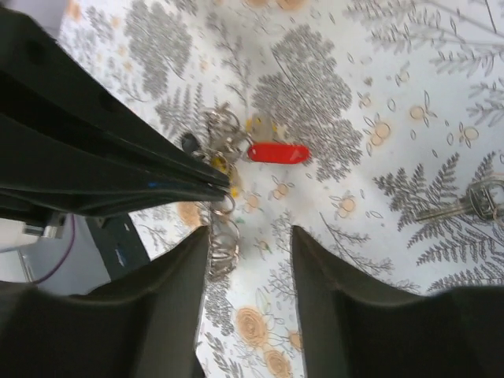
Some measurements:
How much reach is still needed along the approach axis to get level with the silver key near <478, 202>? 1.3 in
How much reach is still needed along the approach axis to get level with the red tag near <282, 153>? 3.7 in
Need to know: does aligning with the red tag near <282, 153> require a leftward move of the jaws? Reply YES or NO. NO
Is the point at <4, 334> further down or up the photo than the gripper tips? Down
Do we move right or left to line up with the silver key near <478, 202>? Right
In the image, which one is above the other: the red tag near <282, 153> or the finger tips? The red tag near <282, 153>
